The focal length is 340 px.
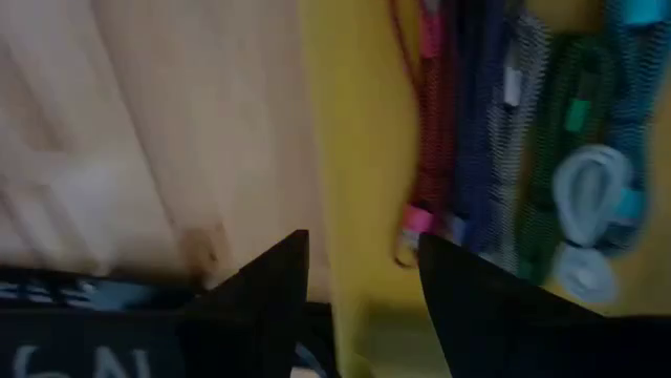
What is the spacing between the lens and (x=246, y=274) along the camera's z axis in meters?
0.076

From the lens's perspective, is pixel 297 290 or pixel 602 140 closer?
pixel 297 290

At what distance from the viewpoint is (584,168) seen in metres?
0.171

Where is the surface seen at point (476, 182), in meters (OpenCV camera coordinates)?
(0.074, -0.005, 0.182)

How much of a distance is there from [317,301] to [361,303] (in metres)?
0.040

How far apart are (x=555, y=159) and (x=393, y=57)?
0.098 m

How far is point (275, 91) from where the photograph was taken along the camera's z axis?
0.622ft

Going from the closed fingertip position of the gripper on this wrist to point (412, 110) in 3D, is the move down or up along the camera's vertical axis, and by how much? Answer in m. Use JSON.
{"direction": "up", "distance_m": 0.062}

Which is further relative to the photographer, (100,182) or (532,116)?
(100,182)

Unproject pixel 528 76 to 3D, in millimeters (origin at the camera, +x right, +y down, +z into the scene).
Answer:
(86, -52, 151)

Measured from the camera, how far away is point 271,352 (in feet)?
0.208

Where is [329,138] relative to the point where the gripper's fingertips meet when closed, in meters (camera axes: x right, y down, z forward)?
(-0.015, -0.050, 0.085)

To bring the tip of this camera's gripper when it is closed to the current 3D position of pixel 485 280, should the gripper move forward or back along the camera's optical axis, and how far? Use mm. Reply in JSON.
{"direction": "back", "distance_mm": 37}

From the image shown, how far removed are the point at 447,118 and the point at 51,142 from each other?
262 mm

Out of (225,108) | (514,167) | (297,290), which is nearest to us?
(297,290)

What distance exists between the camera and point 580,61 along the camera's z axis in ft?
0.481

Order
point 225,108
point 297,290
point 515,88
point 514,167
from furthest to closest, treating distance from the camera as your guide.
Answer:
point 225,108, point 514,167, point 515,88, point 297,290

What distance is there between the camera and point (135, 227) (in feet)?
0.880

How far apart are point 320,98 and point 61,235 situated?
0.267 meters

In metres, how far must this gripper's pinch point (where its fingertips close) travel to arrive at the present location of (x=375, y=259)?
0.138

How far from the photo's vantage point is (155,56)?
0.619 ft

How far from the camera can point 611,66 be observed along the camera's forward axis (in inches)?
5.73

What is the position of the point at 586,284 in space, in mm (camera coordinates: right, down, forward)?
(159, 59, 214)

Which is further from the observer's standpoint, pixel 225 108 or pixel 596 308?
pixel 596 308

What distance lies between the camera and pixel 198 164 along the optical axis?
0.225 meters

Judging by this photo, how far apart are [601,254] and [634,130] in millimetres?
79

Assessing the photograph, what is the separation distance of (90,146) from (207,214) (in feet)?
0.295
